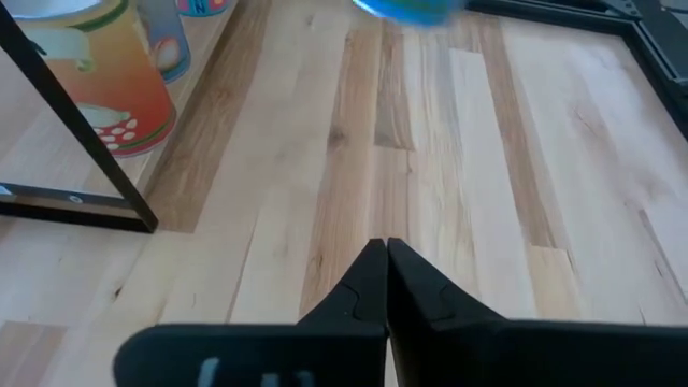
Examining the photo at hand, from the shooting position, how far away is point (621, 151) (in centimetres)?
37.1

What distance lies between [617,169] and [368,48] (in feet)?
0.984

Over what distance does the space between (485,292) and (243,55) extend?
33.8cm

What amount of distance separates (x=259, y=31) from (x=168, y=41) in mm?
173

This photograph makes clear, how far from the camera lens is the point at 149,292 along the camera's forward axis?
233 millimetres

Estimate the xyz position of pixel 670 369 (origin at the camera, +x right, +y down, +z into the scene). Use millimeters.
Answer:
(33, 18, 36)

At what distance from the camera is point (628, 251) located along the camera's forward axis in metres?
0.299

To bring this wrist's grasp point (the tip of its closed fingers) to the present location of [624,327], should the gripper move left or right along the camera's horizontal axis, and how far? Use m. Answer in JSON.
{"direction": "right", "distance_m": 0.018}

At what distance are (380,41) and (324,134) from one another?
0.176 m

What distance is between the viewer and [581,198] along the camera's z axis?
326mm

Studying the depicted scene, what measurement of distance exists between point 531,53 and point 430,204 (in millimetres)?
302

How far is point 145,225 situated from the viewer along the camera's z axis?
0.810ft

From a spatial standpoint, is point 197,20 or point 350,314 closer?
point 350,314

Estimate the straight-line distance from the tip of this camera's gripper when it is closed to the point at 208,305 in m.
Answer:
0.171

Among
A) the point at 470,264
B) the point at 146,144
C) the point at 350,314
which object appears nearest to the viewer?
the point at 350,314

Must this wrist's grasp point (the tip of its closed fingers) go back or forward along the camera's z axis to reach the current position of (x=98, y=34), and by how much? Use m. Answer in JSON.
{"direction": "forward", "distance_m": 0.064}

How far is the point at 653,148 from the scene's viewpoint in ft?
1.244

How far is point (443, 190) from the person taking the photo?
0.312 meters

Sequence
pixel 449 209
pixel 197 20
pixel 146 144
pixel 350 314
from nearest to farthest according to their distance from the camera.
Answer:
pixel 350 314 → pixel 146 144 → pixel 449 209 → pixel 197 20

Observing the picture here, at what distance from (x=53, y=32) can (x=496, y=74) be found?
0.416m

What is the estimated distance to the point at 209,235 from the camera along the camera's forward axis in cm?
26.1

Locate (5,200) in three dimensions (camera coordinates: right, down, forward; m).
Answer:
(-0.239, 0.003, 0.242)

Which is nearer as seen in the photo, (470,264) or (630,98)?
(470,264)

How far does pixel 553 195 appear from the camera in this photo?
1.065 ft

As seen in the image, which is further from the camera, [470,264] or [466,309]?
[470,264]

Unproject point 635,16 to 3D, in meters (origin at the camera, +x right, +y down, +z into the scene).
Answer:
(0.421, -0.262, 0.503)

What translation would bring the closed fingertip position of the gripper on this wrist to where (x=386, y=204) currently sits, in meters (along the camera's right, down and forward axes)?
(0.023, -0.012, 0.187)
